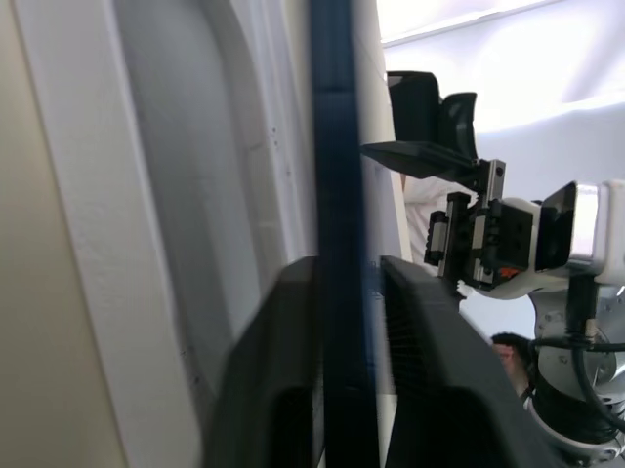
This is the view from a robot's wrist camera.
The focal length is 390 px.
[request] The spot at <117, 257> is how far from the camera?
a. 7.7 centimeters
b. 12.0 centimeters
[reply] a.
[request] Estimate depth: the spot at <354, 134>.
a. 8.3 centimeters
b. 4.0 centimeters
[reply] a.
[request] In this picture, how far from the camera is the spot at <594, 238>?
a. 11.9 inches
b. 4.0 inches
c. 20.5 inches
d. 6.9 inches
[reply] d.
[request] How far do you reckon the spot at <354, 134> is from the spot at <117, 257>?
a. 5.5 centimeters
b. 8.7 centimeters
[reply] a.
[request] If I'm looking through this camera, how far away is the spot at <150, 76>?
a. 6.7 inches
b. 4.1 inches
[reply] b.
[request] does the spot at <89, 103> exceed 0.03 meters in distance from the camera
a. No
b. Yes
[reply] b.
